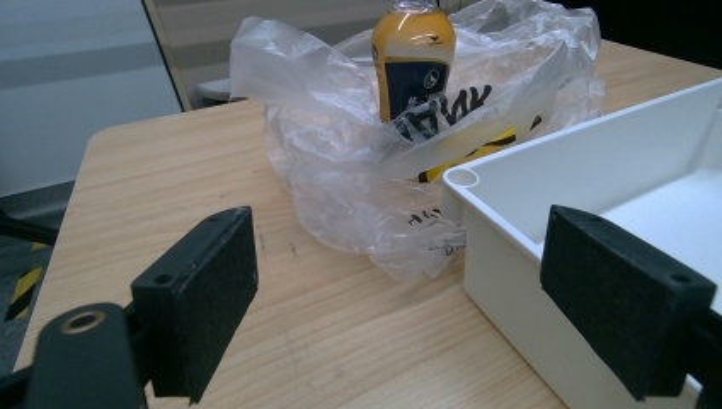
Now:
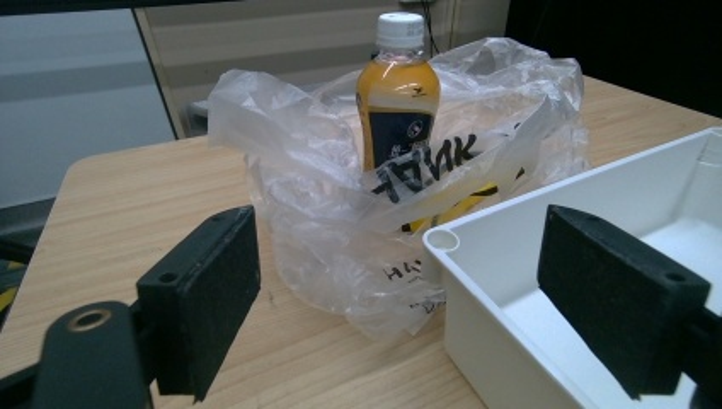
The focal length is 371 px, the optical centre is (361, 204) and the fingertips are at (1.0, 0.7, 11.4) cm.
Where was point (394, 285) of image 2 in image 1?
[414, 228]
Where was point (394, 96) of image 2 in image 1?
[410, 45]
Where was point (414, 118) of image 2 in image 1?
[430, 68]
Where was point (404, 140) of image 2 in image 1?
[420, 92]
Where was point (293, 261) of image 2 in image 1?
[315, 211]
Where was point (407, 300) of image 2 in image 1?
[427, 243]
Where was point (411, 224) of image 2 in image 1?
[428, 172]
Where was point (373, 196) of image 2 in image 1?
[395, 136]
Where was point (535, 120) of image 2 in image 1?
[551, 64]
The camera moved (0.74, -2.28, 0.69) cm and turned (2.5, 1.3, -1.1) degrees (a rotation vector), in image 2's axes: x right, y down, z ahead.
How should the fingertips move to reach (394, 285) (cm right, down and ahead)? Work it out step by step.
Match in image 1: (414, 228)
Lens distortion: small
Corrected for the turn = (414, 228) rotated by (-2.5, -1.3, 1.1) degrees = (405, 245)
Parallax in y = 245 - 285 = -40 px
Pixels from centre = 245 - 204 = 41 px
Depth = (focal length * move down - pixels from centre * move ahead) / parallax = (371 * (-2.28) - 41 * 0.69) / (-40) = (-845.88 - 28.29) / (-40) = -874.17 / (-40) = 21.9 cm
Right of the camera = (x - centre x) * depth / focal length = (394 - 361) * 21.9 / 371 = 1.9 cm
Down from the camera = (y - centre y) * depth / focal length = (285 - 204) * 21.9 / 371 = 4.8 cm
From the fingertips = (right, down, depth) - fingertips = (1.9, 4.8, 21.9) - (1.0, 0.7, 11.4) = (0.9, 4.1, 10.5) cm
Would the fingertips close on that exact spot? no
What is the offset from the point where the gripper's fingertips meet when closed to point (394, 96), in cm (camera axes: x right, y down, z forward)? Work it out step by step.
Match in image 1: (410, 45)
Lens distortion: small
Corrected for the turn = (410, 45) rotated by (-2.5, -1.3, 1.1) degrees = (404, 65)
Parallax in y = 65 - 96 = -31 px
Pixels from centre = 65 - 204 = -139 px
Depth = (focal length * move down - pixels from centre * move ahead) / parallax = (371 * (-2.28) - (-139) * 0.69) / (-31) = (-845.88 - (-95.91)) / (-31) = -749.97 / (-31) = 24.2 cm
Right of the camera = (x - centre x) * depth / focal length = (394 - 361) * 24.2 / 371 = 2.2 cm
Down from the camera = (y - centre y) * depth / focal length = (96 - 204) * 24.2 / 371 = -7.0 cm
From the fingertips = (right, down, depth) - fingertips = (2.2, -7.0, 24.2) - (1.0, 0.7, 11.4) = (1.2, -7.7, 12.8) cm
Would the fingertips close on that exact spot? no
